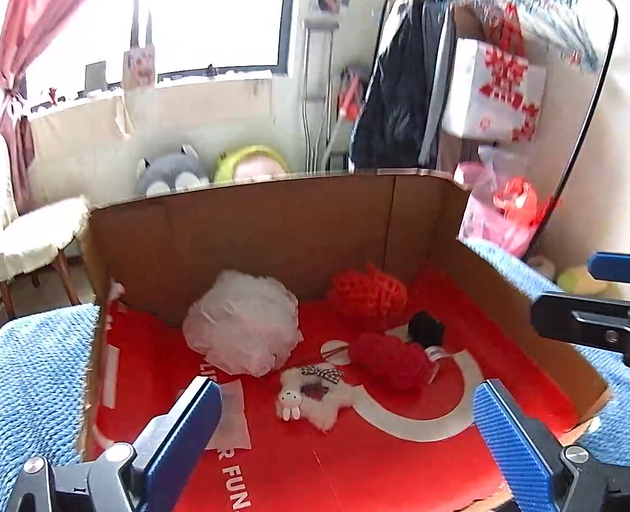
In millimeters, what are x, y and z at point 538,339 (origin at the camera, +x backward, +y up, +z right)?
(-248, -71, 199)

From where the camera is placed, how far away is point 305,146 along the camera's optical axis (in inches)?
71.87

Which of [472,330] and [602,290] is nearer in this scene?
[472,330]

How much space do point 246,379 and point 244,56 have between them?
1.801 m

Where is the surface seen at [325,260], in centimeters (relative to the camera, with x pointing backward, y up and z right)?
(-33.7, -0.5, 1.0)

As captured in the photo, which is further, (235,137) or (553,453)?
(235,137)

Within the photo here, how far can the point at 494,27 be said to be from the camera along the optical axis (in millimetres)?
790

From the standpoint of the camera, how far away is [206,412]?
0.096 metres

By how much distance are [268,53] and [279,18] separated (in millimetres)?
220

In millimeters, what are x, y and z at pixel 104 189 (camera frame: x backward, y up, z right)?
(-1561, 384, -1141)

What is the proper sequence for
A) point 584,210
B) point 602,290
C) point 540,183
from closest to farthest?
point 602,290
point 584,210
point 540,183

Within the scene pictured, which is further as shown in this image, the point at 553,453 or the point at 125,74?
the point at 125,74

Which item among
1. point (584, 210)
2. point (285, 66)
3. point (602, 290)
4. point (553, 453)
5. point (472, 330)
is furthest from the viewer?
point (285, 66)

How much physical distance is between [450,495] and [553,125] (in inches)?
47.52

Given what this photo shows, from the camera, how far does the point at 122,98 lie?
4.576 feet

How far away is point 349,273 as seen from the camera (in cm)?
33.5

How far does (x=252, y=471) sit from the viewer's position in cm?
19.8

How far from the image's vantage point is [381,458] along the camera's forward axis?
209 millimetres

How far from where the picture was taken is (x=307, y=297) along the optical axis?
0.352m

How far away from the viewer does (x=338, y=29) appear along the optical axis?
59.70 inches

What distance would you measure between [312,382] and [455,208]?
23.0 centimetres

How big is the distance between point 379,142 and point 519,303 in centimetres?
97.5

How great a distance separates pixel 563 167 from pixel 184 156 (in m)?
1.625
